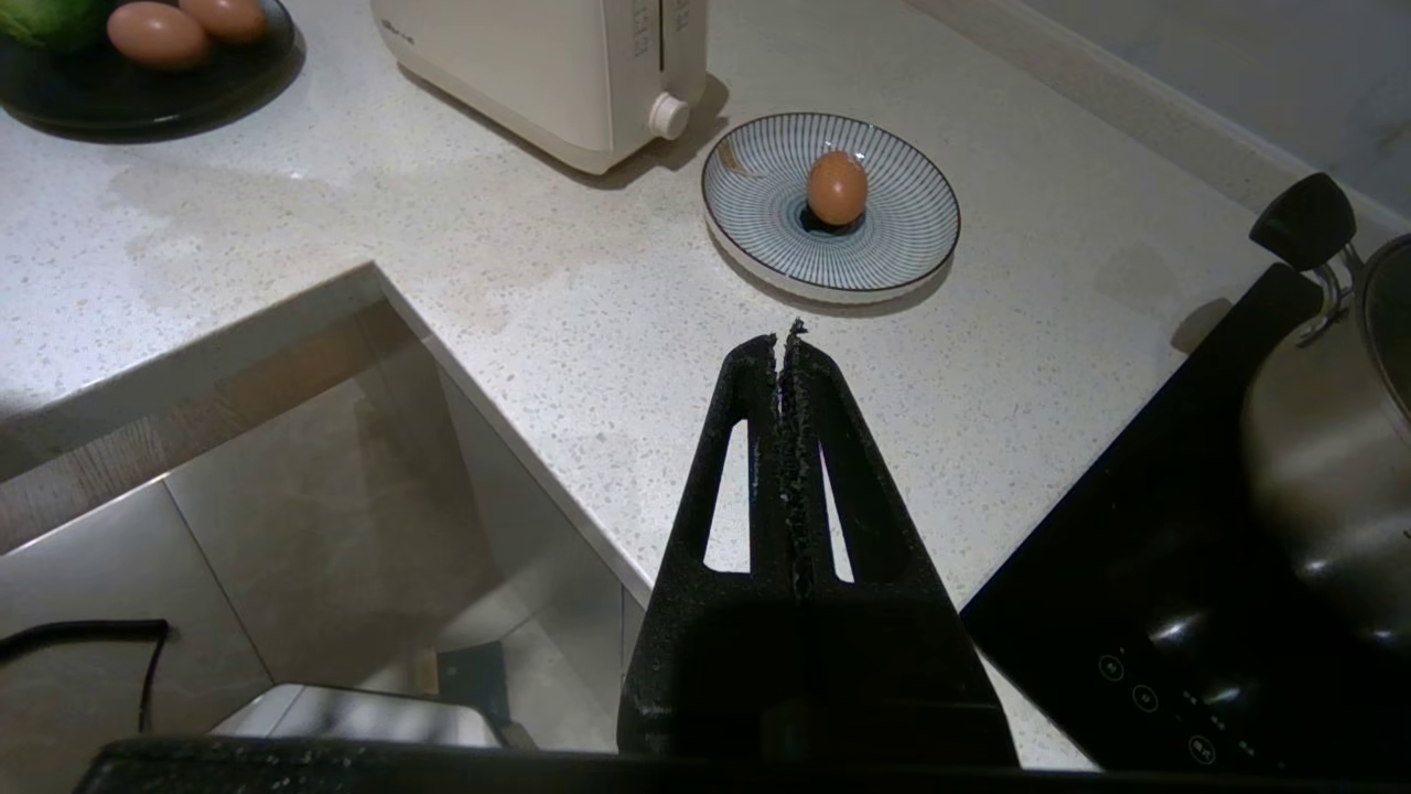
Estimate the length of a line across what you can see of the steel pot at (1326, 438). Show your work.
True size: about 22.8 cm
Edge pixels: (1326, 176), (1326, 600)
Size in the image = 600 - 176 = 424 px
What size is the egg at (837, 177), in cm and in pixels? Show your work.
True size: about 5.0 cm
Edge pixels: (837, 151), (837, 225)
Size in the image = 225 - 151 = 74 px
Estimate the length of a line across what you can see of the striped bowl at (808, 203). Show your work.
True size: about 18.0 cm
Edge pixels: (702, 177), (956, 240)
Size in the image = sqrt((956 - 702)^2 + (240 - 177)^2) = 262 px
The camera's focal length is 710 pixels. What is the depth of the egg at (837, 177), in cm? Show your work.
Distance = focal length * true size / size in the image = 710 * 5.0 / 74 = 48.0 cm
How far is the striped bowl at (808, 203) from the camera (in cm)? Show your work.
Distance = focal length * true size / size in the image = 710 * 18.0 / 262 = 48.8 cm
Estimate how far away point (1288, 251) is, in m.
0.380
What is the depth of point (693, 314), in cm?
45.8
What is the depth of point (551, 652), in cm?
113.9
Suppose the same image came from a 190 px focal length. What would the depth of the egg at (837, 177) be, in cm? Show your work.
Distance = focal length * true size / size in the image = 190 * 5.0 / 74 = 12.8 cm
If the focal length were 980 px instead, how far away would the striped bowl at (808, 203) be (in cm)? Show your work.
Distance = focal length * true size / size in the image = 980 * 18.0 / 262 = 67.3 cm
